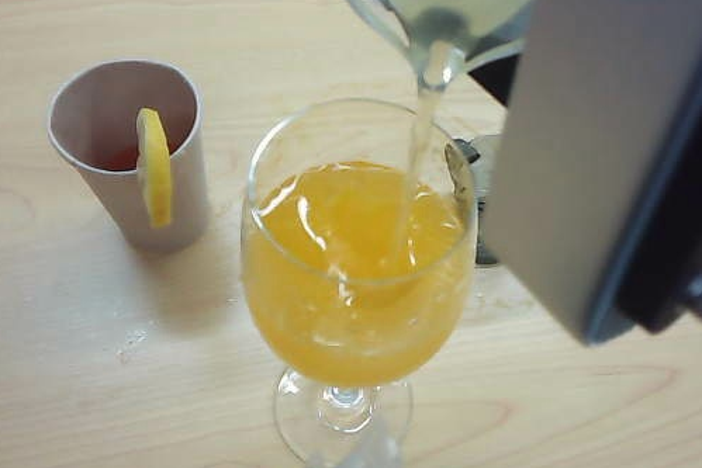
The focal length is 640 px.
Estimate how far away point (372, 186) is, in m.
0.204
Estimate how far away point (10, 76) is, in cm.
44.1
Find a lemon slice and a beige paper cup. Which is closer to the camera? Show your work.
Lemon slice: at (155, 173), depth: about 27.1 cm
Beige paper cup: at (96, 107), depth: about 34.3 cm
Depths: 27.1 < 34.3
Closer: lemon slice
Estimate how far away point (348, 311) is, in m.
0.183
